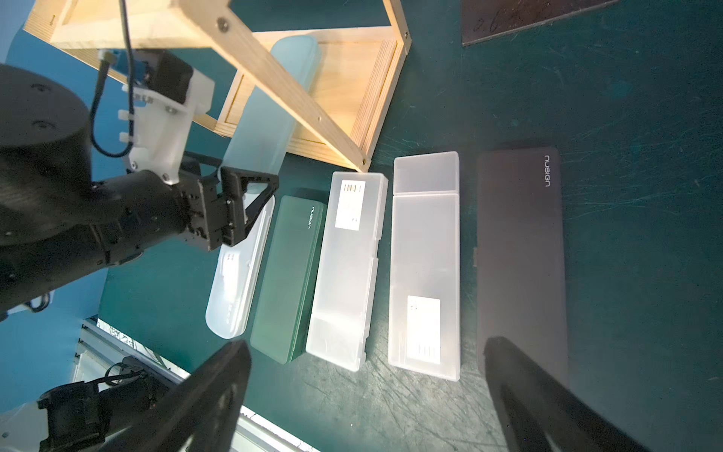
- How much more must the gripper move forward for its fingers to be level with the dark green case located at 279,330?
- 17.2 centimetres
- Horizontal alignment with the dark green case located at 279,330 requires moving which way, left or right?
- Left
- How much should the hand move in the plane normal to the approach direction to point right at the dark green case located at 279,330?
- Left by 10.7 centimetres / down by 18.4 centimetres
